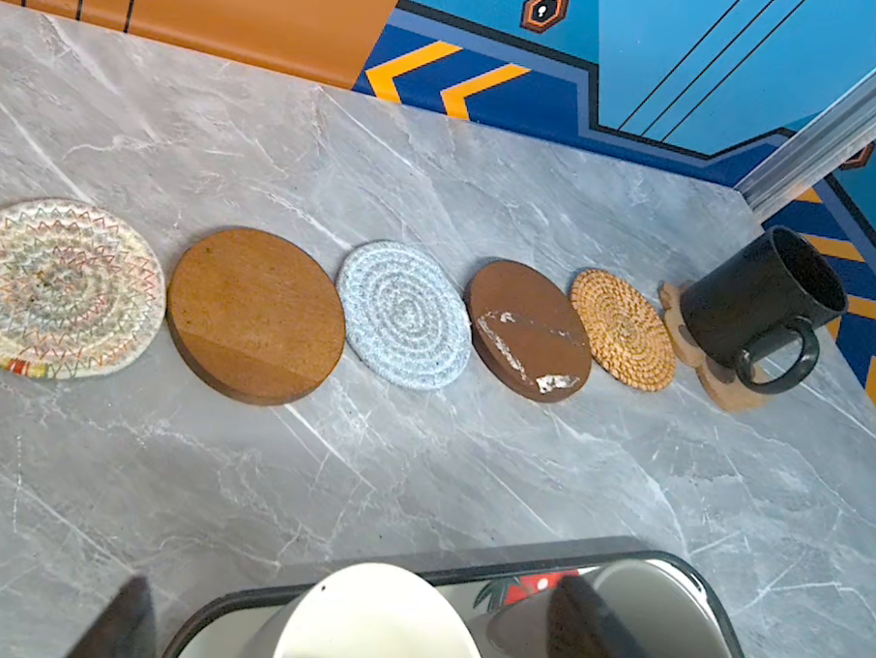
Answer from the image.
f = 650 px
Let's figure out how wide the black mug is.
Close to 12.5 cm.
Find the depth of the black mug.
I'd say 52.8 cm.
